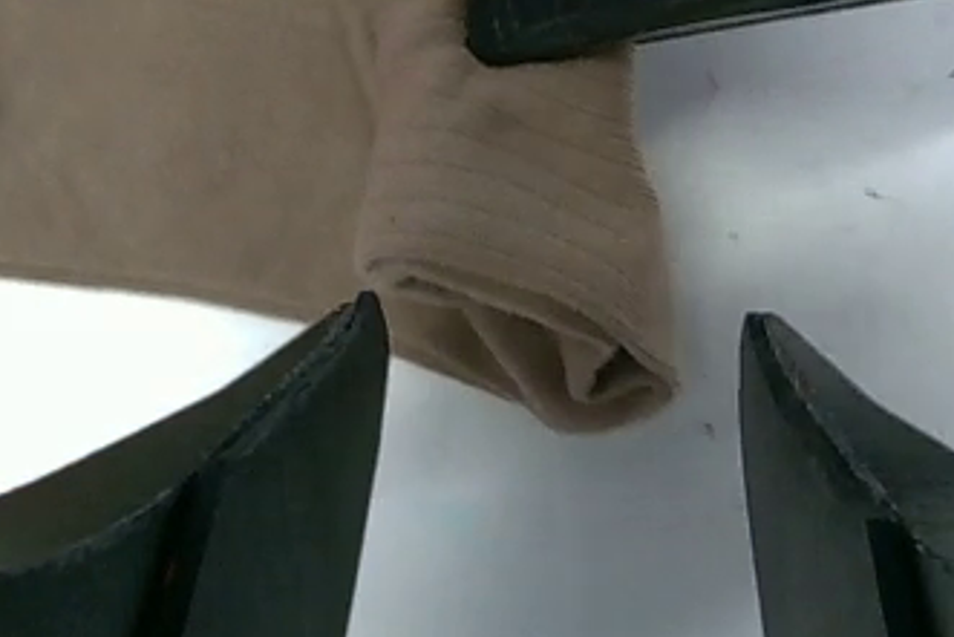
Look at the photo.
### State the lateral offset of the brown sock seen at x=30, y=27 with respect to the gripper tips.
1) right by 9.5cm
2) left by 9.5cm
2) left by 9.5cm

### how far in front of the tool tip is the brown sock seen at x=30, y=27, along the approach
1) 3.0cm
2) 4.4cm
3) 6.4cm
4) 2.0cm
3) 6.4cm

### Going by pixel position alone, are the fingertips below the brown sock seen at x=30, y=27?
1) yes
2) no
1) yes

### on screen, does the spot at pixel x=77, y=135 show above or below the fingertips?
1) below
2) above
2) above

